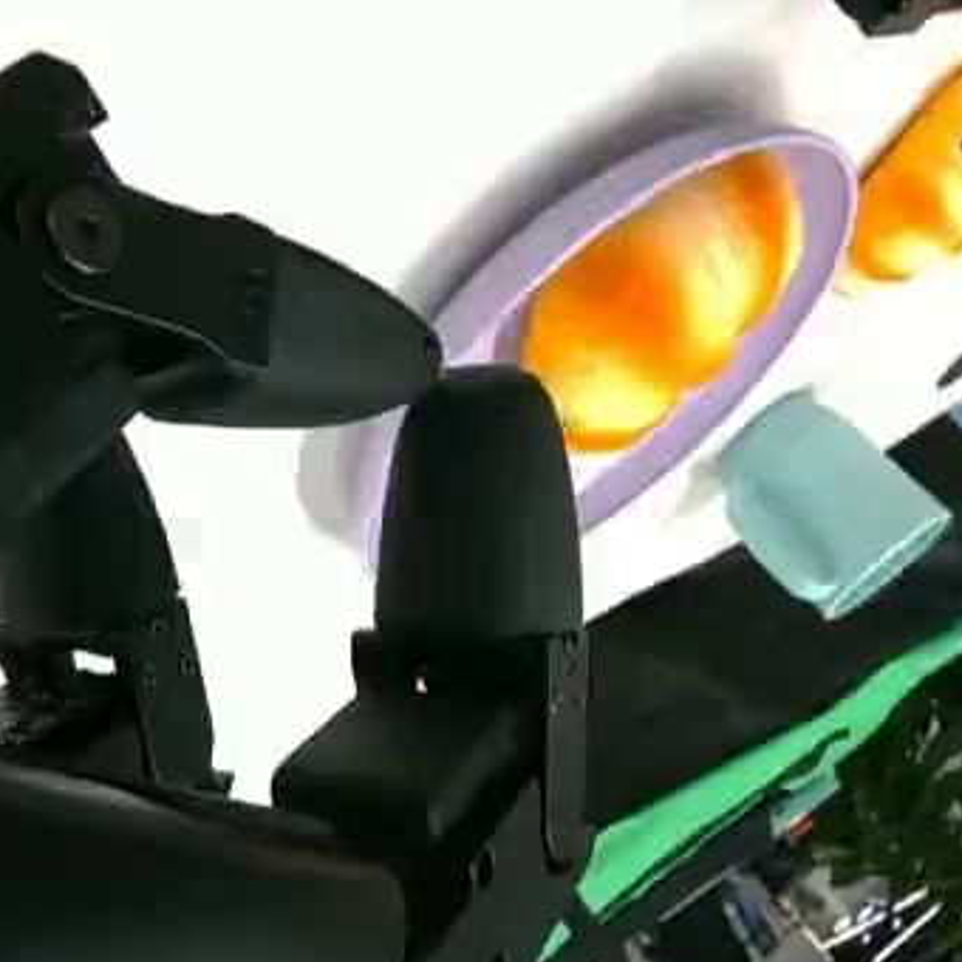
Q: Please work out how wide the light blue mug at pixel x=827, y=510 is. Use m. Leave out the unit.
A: 0.079
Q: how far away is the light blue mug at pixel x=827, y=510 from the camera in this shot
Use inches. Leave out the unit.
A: 21.0
